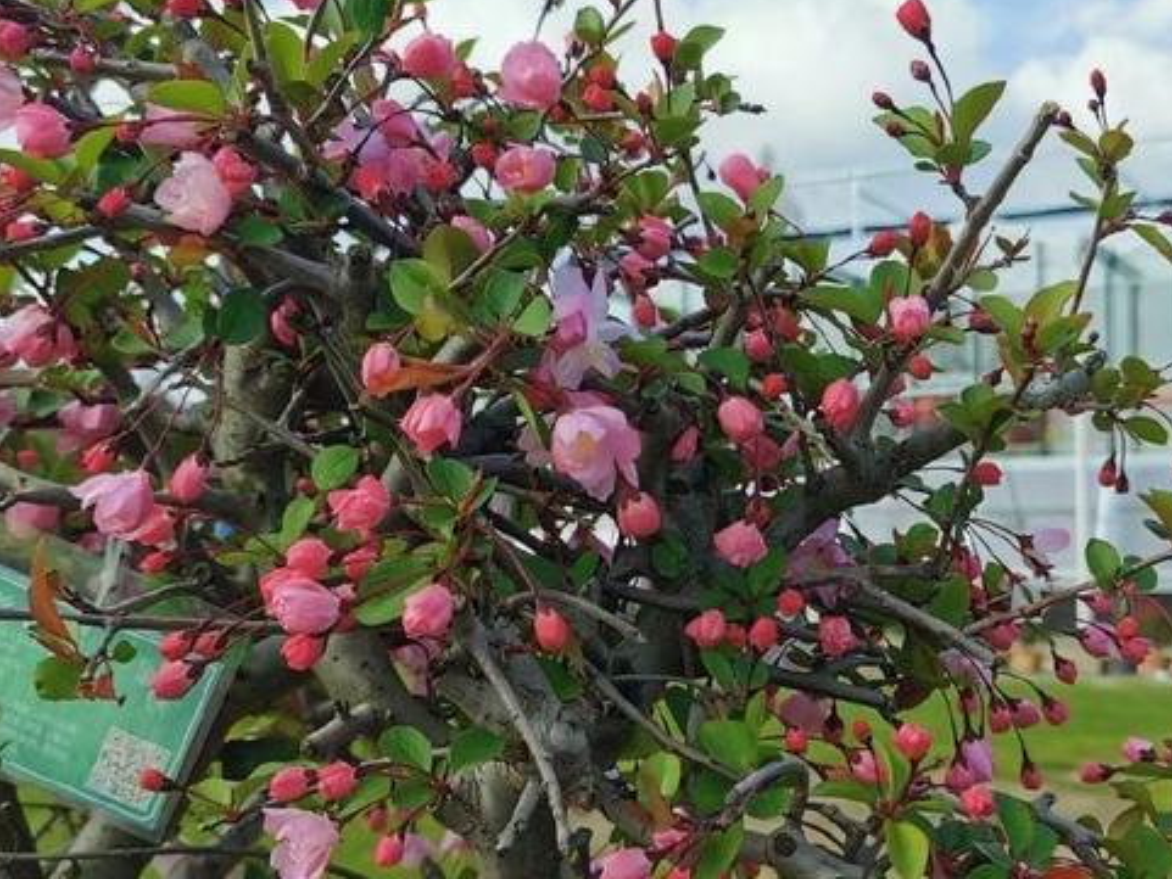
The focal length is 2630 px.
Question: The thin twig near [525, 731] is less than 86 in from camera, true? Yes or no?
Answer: Yes

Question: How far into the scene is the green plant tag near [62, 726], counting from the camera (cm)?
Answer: 126.1 cm

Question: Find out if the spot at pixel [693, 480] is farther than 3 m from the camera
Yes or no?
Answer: No

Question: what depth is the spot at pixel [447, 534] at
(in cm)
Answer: 110.4 cm

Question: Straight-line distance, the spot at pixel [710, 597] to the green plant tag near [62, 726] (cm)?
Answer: 31.9 cm

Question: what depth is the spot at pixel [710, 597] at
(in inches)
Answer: 47.8 in

